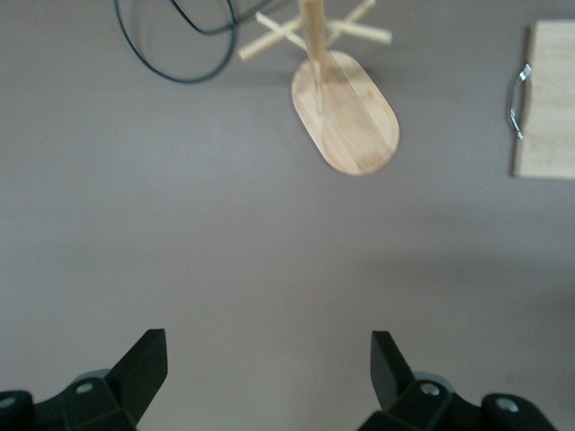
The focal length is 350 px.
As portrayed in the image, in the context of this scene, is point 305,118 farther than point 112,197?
No

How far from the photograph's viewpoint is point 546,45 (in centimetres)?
53.9

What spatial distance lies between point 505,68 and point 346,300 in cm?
47.2

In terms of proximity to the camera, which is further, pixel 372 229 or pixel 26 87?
pixel 26 87

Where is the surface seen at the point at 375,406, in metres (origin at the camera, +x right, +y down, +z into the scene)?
(0.159, 0.352, 0.650)

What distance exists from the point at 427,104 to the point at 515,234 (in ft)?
0.88

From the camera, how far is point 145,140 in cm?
64.4

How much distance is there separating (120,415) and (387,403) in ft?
0.29

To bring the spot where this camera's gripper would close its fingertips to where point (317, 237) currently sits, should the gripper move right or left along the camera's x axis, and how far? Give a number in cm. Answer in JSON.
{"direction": "right", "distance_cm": 5.9}

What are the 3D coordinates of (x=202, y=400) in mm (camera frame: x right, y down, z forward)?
(-175, 360, 688)

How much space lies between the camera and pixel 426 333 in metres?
0.62

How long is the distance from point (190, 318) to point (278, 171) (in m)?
0.33

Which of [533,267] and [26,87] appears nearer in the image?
[533,267]

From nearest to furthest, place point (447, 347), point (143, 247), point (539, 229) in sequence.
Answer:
point (539, 229) < point (447, 347) < point (143, 247)

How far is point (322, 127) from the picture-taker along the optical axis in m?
0.60

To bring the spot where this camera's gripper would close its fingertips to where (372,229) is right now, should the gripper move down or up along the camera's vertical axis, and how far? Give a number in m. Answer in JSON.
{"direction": "up", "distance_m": 0.045}

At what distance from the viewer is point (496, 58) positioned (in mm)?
564

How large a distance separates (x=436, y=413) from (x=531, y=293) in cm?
63.4

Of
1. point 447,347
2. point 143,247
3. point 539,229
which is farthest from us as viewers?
point 143,247

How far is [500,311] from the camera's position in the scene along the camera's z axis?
60.7 cm

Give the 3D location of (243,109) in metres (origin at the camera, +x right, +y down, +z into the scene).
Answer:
(-0.083, -0.195, 0.619)

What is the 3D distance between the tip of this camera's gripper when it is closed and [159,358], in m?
0.05

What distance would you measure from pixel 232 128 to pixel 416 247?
389 millimetres

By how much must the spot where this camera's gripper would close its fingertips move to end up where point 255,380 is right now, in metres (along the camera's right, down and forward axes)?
(-0.057, 0.249, 0.507)

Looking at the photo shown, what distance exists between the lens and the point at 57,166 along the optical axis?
669 mm

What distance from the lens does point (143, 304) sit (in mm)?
680

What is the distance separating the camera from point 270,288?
0.65m
